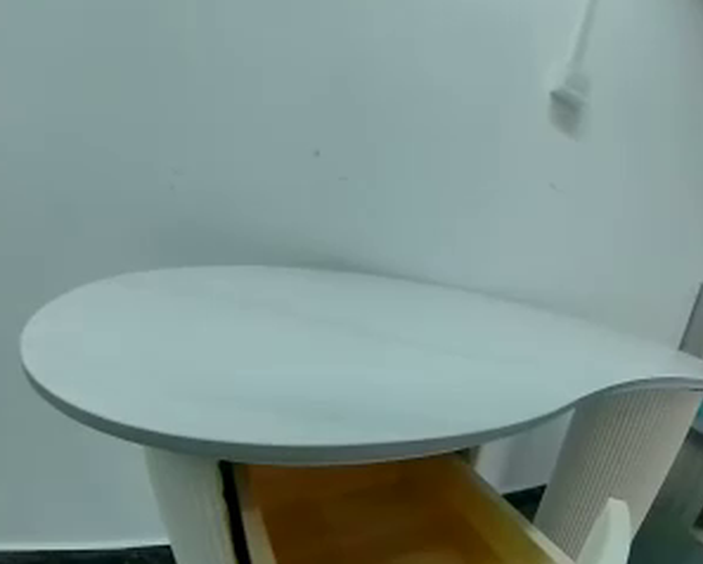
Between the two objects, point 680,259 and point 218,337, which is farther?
point 680,259

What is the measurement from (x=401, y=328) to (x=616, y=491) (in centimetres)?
67.7

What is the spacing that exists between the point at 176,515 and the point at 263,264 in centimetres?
51.2

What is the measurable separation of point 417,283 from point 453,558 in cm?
57.3

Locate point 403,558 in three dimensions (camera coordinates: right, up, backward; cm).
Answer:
(3.3, -28.3, -30.4)

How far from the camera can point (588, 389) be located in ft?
0.79

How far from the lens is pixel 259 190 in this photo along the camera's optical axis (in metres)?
0.73

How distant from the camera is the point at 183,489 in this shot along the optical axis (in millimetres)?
276

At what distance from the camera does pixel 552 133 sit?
2.715 ft

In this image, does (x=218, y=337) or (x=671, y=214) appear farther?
(x=671, y=214)

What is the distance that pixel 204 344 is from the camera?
248 millimetres

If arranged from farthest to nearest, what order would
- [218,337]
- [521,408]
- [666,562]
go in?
[666,562] → [218,337] → [521,408]

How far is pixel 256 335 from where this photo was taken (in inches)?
10.91

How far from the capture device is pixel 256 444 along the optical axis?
13.9 cm

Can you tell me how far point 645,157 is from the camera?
89.6cm

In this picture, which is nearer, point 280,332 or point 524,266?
point 280,332

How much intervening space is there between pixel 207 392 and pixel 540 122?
93.3 cm

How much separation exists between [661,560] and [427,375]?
1.40 metres

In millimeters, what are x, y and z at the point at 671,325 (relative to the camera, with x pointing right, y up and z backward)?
(1225, -86, -1041)

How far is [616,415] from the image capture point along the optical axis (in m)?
0.55

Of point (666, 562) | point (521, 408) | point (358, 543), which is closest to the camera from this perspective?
point (521, 408)

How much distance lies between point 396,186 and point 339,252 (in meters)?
0.18

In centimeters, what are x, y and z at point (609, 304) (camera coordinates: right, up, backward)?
(79.7, -2.4, -95.0)
